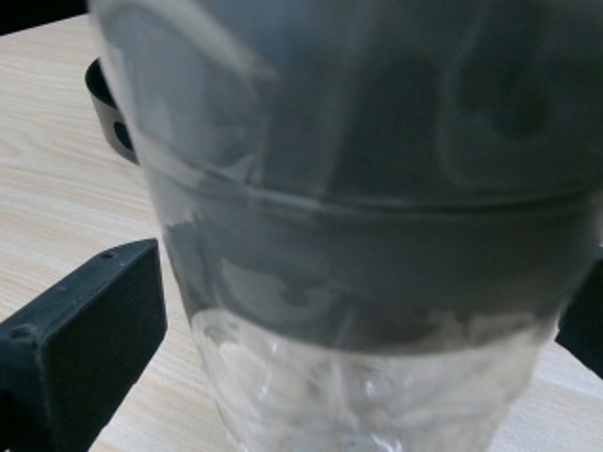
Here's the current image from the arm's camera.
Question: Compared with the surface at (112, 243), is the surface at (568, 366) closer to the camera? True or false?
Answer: True.

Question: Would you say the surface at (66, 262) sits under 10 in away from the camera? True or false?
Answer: True.

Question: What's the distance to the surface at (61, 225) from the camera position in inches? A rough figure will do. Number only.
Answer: 9

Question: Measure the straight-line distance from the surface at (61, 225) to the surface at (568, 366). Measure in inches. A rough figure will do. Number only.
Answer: 10

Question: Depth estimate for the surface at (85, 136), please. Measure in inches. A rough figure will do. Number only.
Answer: 13

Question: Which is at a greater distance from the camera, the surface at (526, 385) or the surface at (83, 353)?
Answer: surface at (526, 385)

